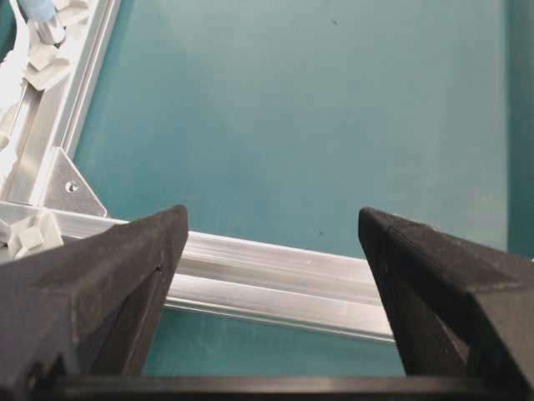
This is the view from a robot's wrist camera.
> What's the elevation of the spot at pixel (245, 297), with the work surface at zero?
It's 0.030 m up.
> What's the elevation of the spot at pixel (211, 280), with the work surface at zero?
Its height is 0.029 m.
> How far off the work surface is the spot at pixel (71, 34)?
Its height is 0.031 m.
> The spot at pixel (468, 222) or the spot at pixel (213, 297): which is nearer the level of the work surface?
The spot at pixel (468, 222) is lower.
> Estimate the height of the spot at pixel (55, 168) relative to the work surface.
Its height is 0.025 m.
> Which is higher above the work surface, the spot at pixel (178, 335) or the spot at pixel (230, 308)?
It's the spot at pixel (230, 308).
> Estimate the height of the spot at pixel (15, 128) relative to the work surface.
It's 0.029 m up.
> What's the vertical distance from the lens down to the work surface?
It's 0.247 m up.
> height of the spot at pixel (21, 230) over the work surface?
Its height is 0.034 m.
